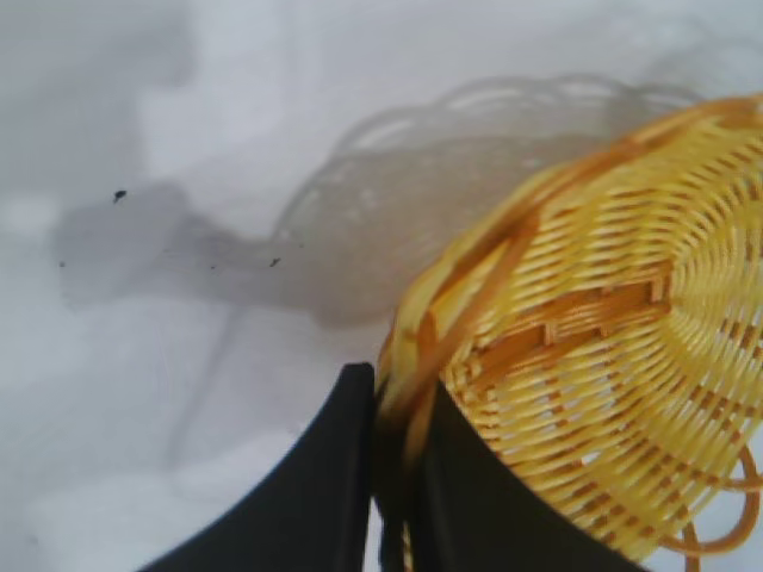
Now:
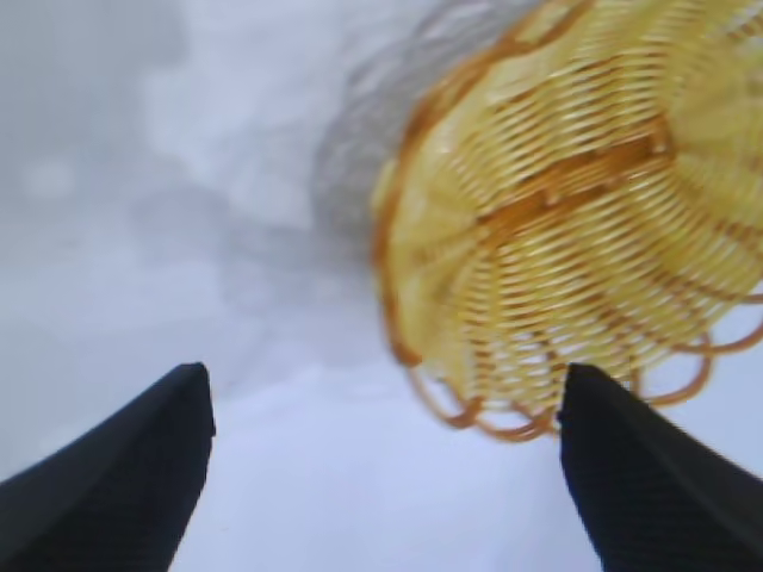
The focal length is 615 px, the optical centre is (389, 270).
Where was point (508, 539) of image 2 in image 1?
out of view
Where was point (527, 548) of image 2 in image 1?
out of view
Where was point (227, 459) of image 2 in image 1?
out of view
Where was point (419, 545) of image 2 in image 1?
out of view
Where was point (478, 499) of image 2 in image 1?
out of view
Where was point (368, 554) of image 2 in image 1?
out of view
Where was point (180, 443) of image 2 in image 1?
on the gripper
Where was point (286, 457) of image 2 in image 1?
out of view
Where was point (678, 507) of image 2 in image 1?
on the gripper
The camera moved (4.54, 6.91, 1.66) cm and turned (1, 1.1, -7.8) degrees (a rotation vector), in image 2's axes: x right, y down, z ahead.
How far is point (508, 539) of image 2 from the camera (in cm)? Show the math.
In image 1: out of view, so can't triangulate
Depth by eye ≈ 27.2 cm
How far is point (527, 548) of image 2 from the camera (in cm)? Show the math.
In image 1: out of view, so can't triangulate
Depth by eye ≈ 27.8 cm
